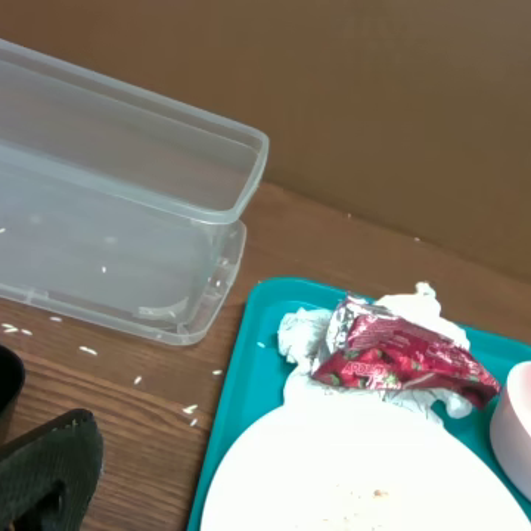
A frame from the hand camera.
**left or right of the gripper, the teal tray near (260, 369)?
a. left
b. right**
a.

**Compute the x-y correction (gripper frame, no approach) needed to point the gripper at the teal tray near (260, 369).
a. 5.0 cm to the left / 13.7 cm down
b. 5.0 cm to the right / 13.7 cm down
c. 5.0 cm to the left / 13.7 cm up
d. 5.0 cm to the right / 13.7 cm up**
a.

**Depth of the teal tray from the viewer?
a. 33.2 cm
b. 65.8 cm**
a.

